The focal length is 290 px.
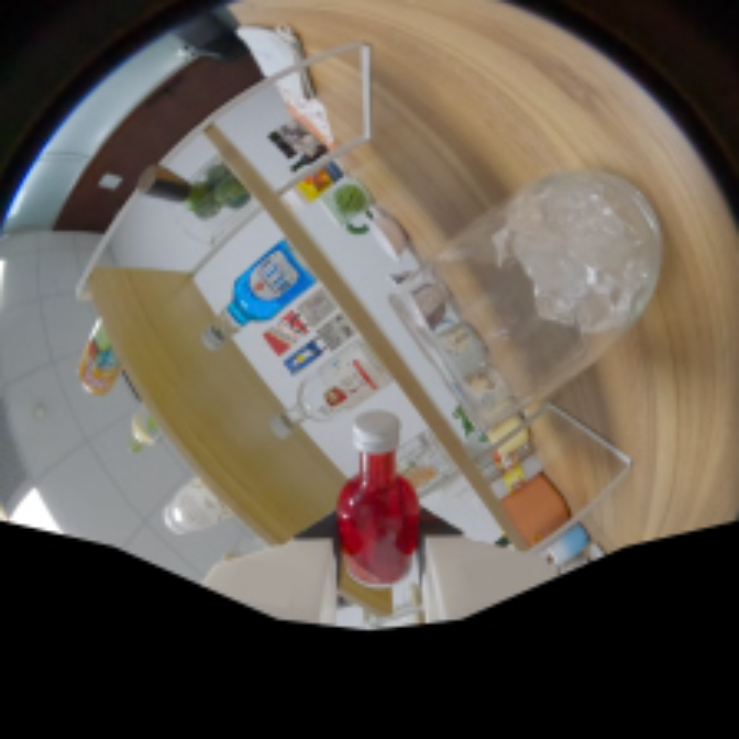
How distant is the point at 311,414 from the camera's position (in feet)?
0.647

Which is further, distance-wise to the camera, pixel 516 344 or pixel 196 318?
pixel 196 318

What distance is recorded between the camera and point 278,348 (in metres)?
2.024

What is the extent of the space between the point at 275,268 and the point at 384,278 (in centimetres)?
182.4

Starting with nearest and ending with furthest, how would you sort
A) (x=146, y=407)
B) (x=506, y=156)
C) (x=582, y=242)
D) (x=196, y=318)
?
1. (x=582, y=242)
2. (x=506, y=156)
3. (x=146, y=407)
4. (x=196, y=318)

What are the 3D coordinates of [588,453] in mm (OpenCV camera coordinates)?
(320, 120, 316)

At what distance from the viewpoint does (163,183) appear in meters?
0.104

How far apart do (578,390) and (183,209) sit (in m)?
0.415

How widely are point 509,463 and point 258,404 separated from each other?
608mm

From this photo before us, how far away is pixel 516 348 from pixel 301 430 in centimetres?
34.5

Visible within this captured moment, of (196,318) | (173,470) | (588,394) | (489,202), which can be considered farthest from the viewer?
(173,470)

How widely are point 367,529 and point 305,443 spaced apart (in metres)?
0.280

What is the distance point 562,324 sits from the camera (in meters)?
0.071

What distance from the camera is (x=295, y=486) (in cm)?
28.3

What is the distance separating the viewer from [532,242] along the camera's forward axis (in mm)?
69

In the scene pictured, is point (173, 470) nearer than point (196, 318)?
No

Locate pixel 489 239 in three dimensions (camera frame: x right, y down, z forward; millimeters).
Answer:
(38, -41, 78)

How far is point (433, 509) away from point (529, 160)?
158.9 cm

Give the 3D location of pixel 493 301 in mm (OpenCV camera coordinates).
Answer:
(34, -19, 72)

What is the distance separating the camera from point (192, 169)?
164.7 cm

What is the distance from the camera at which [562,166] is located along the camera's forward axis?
0.333 feet

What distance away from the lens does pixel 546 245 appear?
0.222 ft
